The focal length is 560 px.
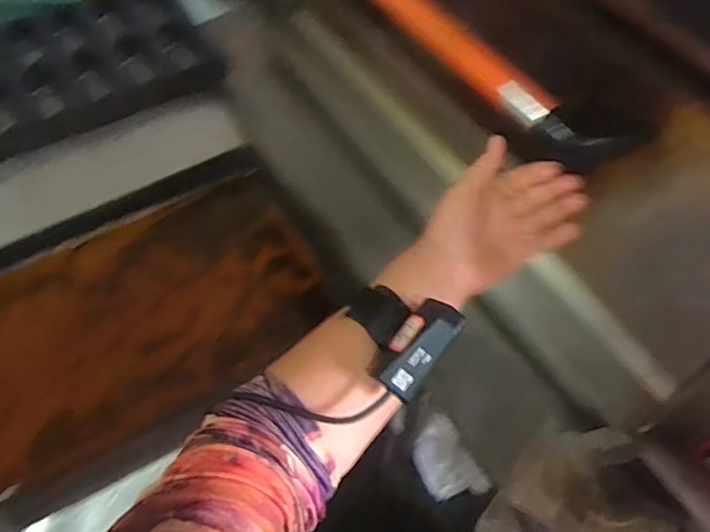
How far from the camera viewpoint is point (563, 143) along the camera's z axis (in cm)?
48.7

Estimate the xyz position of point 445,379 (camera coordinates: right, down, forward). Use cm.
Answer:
(13.7, 17.2, 83.6)

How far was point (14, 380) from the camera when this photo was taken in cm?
78.0

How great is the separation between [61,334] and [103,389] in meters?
0.113

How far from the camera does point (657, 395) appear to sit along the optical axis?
2.092 feet

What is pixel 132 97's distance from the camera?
1171 millimetres

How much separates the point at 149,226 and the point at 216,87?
17.24 inches

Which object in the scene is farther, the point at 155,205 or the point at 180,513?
the point at 155,205

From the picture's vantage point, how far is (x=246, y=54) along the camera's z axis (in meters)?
1.252

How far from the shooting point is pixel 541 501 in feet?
2.175

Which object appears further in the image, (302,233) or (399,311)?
(302,233)

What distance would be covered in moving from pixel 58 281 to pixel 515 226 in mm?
725

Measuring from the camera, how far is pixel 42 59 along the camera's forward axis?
1.205 metres

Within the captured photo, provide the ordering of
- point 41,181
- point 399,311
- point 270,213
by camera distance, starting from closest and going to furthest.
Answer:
1. point 399,311
2. point 270,213
3. point 41,181

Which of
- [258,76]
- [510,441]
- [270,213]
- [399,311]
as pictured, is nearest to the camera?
[399,311]

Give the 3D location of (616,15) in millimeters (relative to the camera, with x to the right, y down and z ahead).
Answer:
(205, -195, 445)

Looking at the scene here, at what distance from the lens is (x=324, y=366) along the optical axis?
389 millimetres

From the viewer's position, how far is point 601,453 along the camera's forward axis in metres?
0.660

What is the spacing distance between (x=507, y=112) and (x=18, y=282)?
77.9cm

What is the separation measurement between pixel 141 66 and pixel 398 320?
1080 millimetres

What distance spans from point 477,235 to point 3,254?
809 millimetres

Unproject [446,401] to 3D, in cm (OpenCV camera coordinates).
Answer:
(13.8, 20.4, 83.2)
